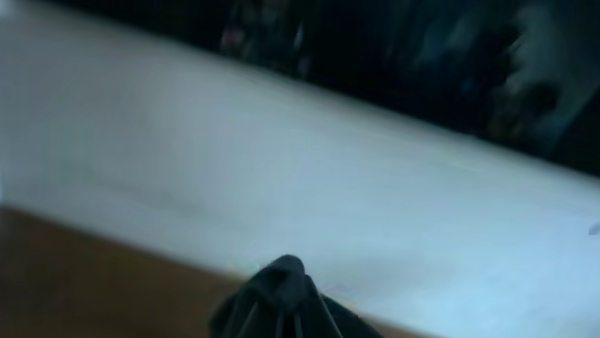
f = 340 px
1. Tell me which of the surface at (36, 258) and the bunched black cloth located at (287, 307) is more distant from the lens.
the surface at (36, 258)
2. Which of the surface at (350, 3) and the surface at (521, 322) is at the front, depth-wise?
That would be the surface at (350, 3).
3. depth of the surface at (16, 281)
Roughly 51.7 centimeters.
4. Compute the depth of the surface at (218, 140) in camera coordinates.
54.1 centimeters or so.
